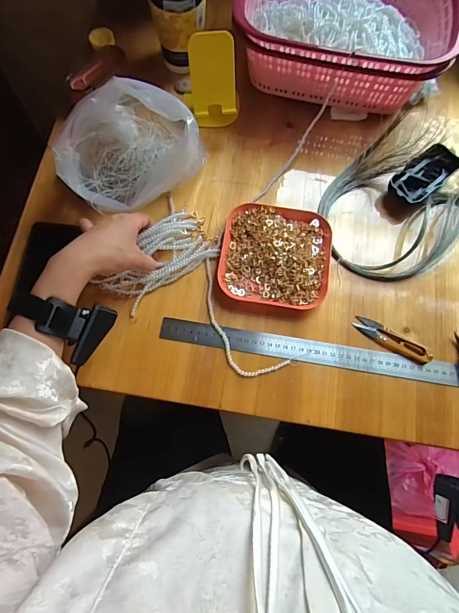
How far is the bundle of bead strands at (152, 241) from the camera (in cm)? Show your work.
Opposite edges: (103, 289), (201, 220)
Real span ≈ 15.6 cm
Apparent span = √((201 - 103)² + (289 - 220)²) = 120 px
Focal length ≈ 360 px
Depth = focal length × real span / apparent span = 360 × 15.6 / 120 = 46.8 cm
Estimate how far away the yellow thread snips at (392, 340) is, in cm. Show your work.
Opposite edges: (354, 320), (431, 361)
Real span ≈ 11.0 cm
Apparent span = √((431 - 354)² + (361 - 320)²) = 87 px
Depth = focal length × real span / apparent span = 360 × 11.0 / 87 = 45.5 cm
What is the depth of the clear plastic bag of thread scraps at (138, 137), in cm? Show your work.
Opposite edges: (65, 185), (185, 105)
Real span ≈ 18.4 cm
Apparent span = √((185 - 65)² + (185 - 105)²) = 144 px
Depth = focal length × real span / apparent span = 360 × 18.4 / 144 = 46.0 cm
